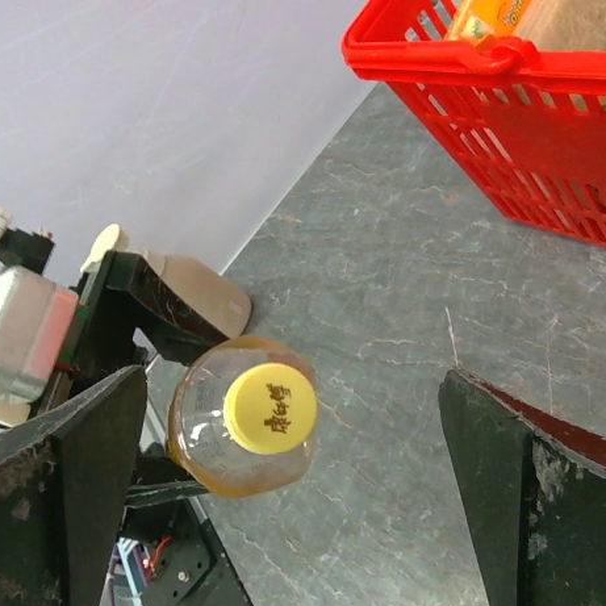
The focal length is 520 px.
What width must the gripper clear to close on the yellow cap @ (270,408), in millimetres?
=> Around 31 millimetres across.
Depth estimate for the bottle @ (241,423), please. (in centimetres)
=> About 16.7 centimetres.
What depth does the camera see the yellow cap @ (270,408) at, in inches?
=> 6.7 inches.
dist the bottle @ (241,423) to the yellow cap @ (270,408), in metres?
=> Around 0.011 metres, point to point.
